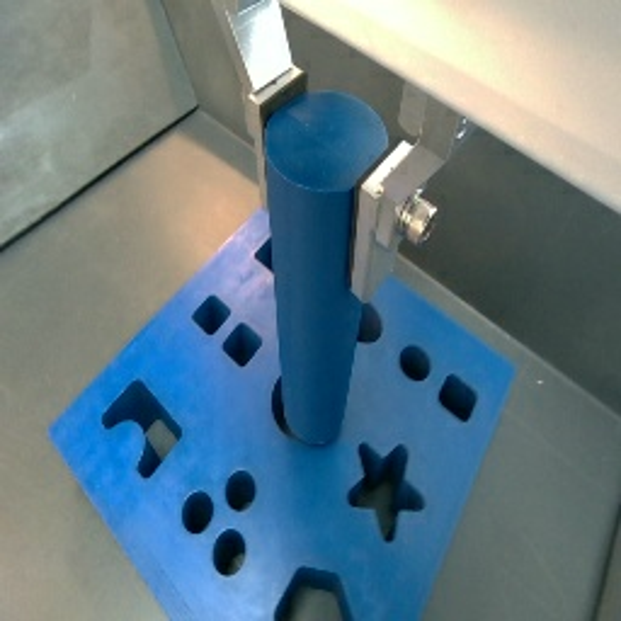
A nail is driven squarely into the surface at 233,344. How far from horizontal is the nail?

1 degree

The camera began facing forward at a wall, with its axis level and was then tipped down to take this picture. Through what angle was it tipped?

53 degrees

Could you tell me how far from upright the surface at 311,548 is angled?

89 degrees

